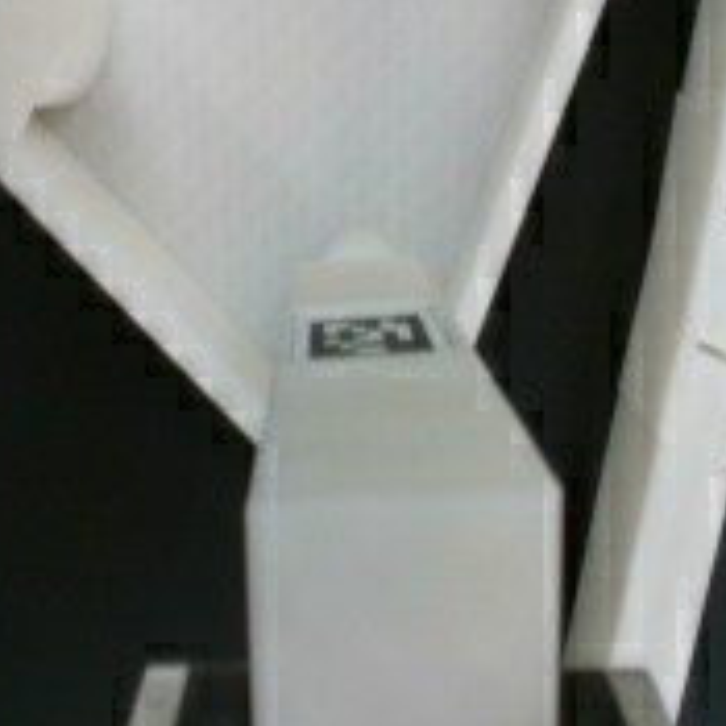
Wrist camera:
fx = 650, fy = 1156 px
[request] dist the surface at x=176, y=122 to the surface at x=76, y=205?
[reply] 3.2 centimeters
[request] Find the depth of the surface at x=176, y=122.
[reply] 19.0 centimeters
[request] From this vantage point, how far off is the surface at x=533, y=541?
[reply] 6.8 centimeters
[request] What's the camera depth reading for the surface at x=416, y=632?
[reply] 6.8 centimeters
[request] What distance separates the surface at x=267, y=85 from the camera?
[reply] 18.8 centimeters
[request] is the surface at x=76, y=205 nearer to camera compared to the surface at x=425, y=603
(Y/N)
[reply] N
